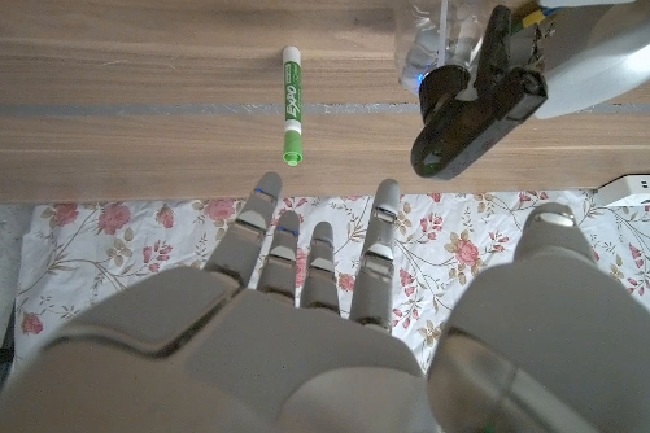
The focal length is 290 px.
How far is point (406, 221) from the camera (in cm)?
65.0
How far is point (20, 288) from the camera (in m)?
0.538
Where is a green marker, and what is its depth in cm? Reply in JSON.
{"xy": [291, 56], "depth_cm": 29.5}
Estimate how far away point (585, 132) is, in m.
0.486
